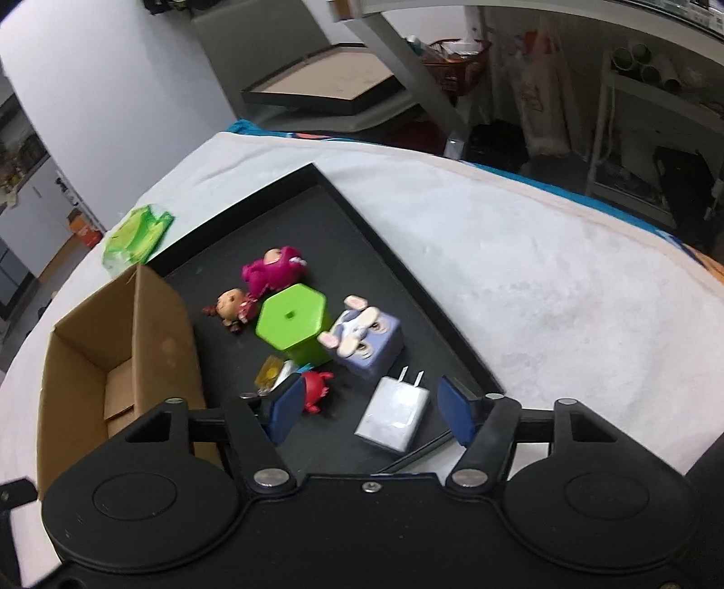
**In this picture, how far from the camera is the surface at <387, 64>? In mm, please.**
432 mm

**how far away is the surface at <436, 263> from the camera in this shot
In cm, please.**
28.6 cm

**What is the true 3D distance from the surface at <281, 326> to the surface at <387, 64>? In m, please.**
0.441 m

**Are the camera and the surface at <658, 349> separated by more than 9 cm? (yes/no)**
Yes

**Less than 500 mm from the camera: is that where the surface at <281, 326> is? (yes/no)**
Yes

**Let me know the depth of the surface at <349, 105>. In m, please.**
0.540 m

